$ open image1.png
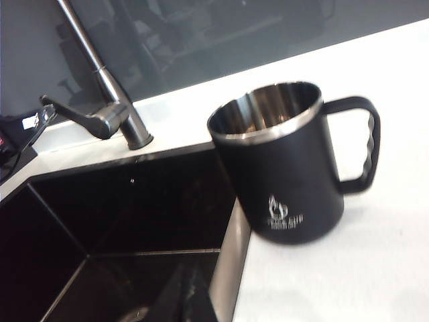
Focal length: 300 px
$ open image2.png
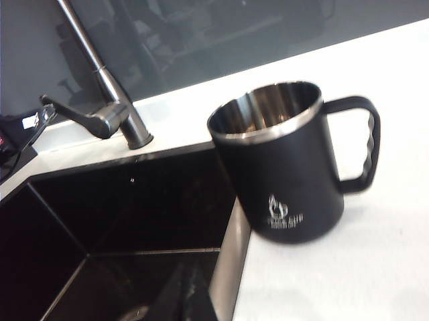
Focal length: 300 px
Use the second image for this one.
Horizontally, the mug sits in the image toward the right.
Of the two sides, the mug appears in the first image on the right.
